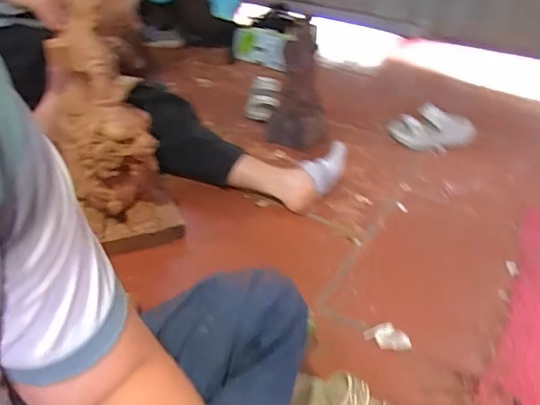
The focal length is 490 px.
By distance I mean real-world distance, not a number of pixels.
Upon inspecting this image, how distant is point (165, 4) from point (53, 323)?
1.905 m

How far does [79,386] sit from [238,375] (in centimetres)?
20.0

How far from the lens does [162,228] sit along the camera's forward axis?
0.969m

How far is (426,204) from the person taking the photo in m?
1.226

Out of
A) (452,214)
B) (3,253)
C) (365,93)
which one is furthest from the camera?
(365,93)

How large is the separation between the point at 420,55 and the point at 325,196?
4.255 ft

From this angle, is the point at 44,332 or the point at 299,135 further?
the point at 299,135

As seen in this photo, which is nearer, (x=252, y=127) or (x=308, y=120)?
(x=308, y=120)

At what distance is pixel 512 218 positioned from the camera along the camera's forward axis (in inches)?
48.15

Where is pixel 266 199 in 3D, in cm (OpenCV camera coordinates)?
(-0.7, -0.7, 115.0)

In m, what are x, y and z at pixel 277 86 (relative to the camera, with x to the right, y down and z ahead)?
(0.022, -0.366, 1.535)

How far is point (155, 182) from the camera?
3.617 ft

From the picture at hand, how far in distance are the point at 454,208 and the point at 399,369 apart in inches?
22.14

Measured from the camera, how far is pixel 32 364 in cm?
27.3

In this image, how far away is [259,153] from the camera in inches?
53.14

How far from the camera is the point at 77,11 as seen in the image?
83.0 cm

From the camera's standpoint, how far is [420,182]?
128.7cm

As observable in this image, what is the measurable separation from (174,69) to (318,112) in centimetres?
75.5

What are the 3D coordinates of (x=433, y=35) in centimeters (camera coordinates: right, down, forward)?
(70.3, -71.5, 208.7)

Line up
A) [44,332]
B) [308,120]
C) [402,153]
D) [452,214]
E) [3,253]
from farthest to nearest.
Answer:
1. [402,153]
2. [308,120]
3. [452,214]
4. [44,332]
5. [3,253]

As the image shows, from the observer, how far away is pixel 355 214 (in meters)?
1.153

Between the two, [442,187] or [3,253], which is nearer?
[3,253]

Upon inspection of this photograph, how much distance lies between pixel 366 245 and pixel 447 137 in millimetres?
610
